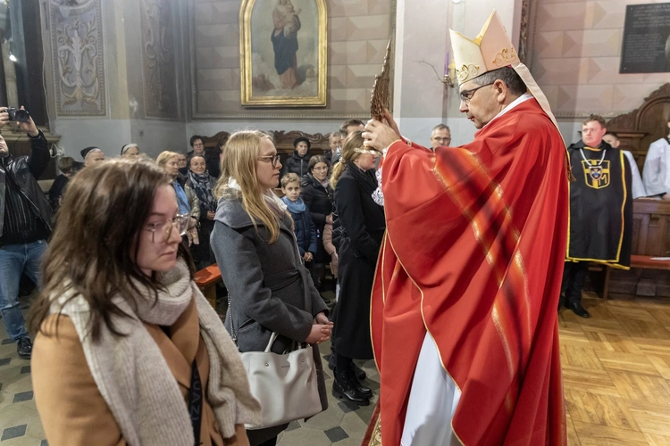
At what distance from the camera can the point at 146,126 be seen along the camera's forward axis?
266 inches

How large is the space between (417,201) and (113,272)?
1044 millimetres

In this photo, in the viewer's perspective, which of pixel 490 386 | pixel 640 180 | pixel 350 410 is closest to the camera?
pixel 490 386

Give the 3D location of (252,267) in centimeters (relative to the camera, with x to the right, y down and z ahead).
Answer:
(-30, 16, 168)

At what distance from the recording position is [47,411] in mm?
855

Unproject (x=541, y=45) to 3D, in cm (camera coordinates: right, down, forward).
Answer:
(269, -231, 603)

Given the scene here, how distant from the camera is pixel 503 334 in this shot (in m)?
1.54

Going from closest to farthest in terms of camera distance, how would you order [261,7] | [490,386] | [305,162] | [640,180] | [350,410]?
1. [490,386]
2. [350,410]
3. [640,180]
4. [305,162]
5. [261,7]

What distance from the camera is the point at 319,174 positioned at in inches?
179

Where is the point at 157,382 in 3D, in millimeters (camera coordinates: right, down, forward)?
(-361, 325, 942)

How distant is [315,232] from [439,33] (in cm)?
269

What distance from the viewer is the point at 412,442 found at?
173cm

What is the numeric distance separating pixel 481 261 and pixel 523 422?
0.57 m

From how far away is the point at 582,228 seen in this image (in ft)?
15.1

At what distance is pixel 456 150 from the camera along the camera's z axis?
1.66 m

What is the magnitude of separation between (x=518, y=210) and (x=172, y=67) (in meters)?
7.16

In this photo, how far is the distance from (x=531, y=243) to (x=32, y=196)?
3.53 meters

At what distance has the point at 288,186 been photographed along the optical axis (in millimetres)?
4219

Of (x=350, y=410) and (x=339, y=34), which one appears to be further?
(x=339, y=34)

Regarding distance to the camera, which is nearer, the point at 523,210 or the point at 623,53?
the point at 523,210

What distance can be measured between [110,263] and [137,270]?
57 millimetres

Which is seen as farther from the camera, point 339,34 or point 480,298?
point 339,34

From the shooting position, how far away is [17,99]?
228 inches
